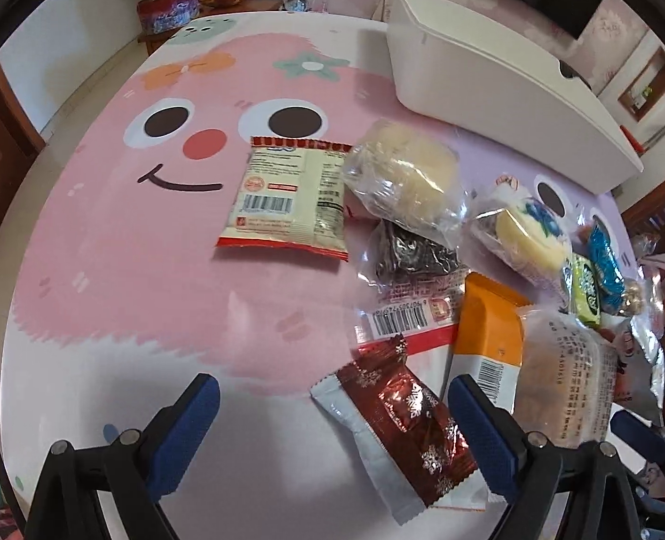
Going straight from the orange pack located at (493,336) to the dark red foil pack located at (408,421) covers 63 mm.
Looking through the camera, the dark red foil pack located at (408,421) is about 111 mm away.
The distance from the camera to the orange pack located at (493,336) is 132 mm.
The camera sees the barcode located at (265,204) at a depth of 152 mm.
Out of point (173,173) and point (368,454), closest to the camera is point (368,454).
